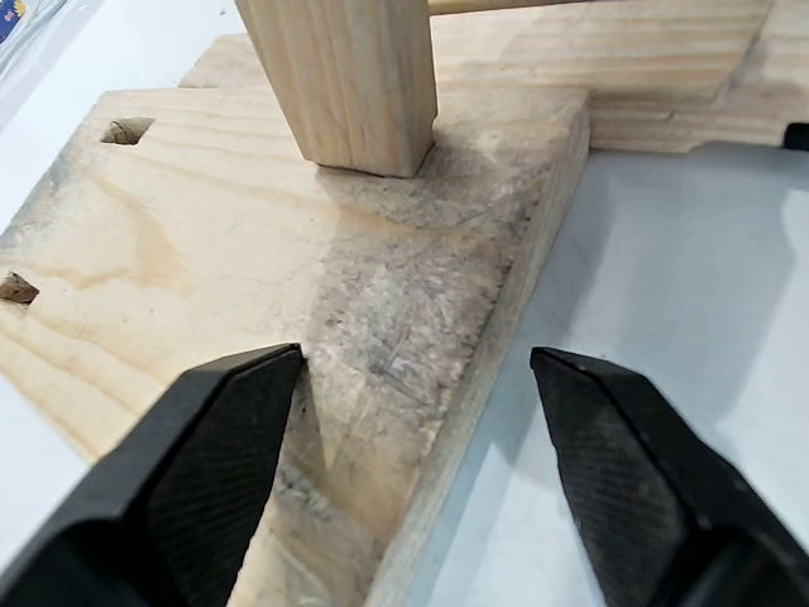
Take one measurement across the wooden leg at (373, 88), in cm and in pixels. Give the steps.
Physical size ~ 4.4 cm
Edges: (274, 88), (435, 88)
Size in pixels = 435 - 274 = 161 px
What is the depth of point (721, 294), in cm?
10.6
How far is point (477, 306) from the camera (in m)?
0.089
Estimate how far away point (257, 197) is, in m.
0.130
